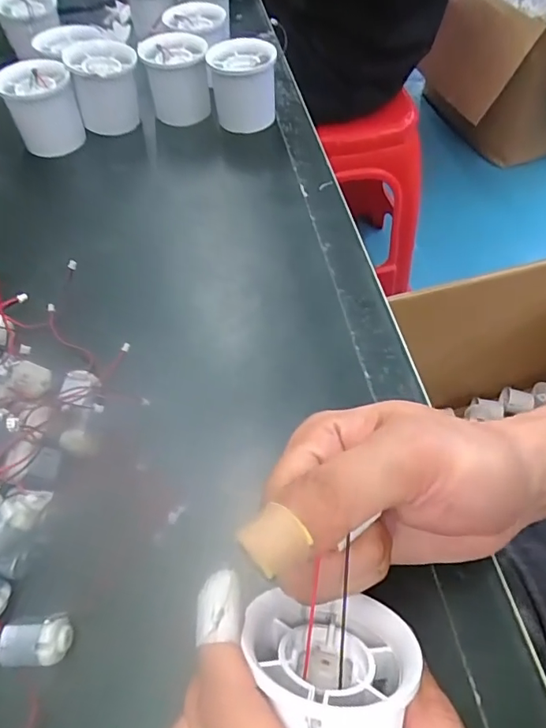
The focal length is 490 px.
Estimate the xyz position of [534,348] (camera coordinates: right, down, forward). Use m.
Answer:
(0.507, -0.030, 0.953)

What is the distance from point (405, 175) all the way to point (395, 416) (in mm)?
958

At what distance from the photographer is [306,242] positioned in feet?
1.13

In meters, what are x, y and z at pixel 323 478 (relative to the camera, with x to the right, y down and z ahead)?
(0.015, 0.035, 0.149)

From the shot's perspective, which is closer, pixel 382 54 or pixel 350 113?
pixel 382 54

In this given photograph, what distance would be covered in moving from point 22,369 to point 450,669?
0.24 meters

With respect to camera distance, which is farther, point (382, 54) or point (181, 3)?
point (382, 54)

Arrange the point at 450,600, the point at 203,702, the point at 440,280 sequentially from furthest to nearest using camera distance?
the point at 440,280 → the point at 450,600 → the point at 203,702

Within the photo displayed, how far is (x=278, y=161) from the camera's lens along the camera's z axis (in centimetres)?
40.4

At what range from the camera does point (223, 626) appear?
14.7 centimetres

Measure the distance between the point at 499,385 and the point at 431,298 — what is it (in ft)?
1.43

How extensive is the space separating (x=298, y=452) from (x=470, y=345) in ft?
2.58

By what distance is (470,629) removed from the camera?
0.20m

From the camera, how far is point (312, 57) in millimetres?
870

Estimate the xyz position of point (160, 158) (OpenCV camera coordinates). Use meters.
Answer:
(-0.094, -0.171, 0.410)

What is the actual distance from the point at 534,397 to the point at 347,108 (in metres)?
0.70

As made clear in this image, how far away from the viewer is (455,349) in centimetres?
86.2

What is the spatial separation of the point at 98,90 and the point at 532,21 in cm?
163.7

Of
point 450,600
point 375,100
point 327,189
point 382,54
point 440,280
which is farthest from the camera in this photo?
point 440,280

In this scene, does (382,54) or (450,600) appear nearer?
(450,600)

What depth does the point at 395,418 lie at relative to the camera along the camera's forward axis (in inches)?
6.63

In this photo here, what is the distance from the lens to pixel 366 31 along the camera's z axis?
2.915 feet

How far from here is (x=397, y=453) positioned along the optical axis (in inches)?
5.98
